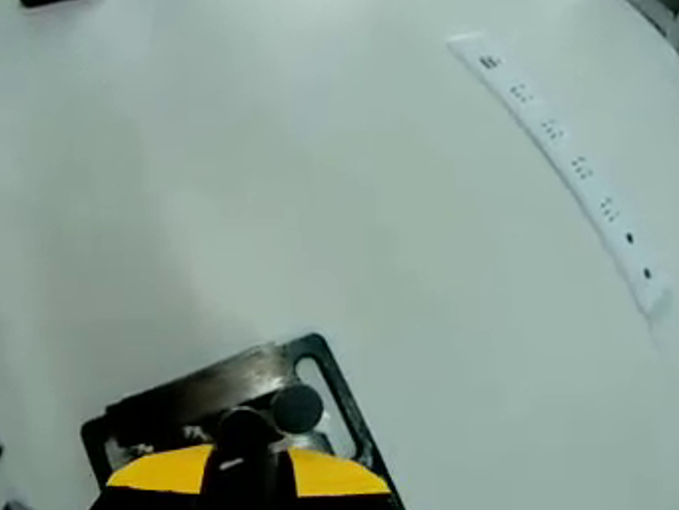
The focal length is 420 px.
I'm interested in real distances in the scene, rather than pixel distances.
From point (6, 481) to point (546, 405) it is 31.9 cm.
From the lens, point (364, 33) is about 34.2 cm away.
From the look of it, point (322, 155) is 27.5 cm from the camera.
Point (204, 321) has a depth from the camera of 21.6 cm.
